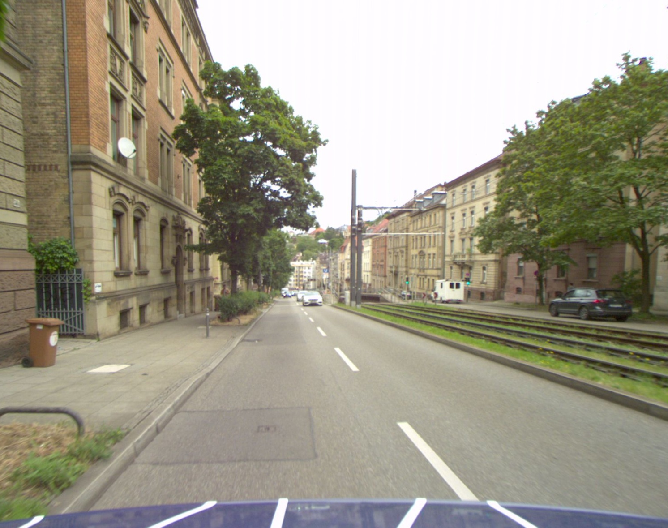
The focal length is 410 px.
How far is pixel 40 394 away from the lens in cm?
552

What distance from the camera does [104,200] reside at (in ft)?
36.8

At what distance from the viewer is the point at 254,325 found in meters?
17.4

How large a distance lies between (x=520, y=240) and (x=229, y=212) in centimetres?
2392

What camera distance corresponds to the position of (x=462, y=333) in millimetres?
13969

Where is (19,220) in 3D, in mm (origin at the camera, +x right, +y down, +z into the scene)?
(-6228, -873, 7415)

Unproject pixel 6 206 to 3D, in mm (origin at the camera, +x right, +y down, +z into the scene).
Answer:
(-6195, -1093, 7069)

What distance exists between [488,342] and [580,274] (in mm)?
27512

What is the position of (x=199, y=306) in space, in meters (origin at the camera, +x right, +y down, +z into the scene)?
(-7.98, 2.49, 22.81)

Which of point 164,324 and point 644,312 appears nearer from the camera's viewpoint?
point 164,324

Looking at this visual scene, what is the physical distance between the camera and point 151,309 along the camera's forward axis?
48.2 ft

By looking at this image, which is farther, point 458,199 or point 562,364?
point 458,199

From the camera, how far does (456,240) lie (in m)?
60.4

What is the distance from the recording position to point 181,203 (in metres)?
19.6

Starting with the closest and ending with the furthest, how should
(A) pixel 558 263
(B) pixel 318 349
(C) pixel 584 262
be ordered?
(B) pixel 318 349 < (A) pixel 558 263 < (C) pixel 584 262

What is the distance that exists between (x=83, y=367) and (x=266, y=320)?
1423cm

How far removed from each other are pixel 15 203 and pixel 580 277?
3798 centimetres

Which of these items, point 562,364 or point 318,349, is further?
point 318,349

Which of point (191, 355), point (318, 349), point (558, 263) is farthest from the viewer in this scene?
point (558, 263)

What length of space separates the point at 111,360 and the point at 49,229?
14.3 ft

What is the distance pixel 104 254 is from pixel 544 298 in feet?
107

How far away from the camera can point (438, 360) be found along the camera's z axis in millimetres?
9062

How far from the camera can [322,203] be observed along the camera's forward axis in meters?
17.1
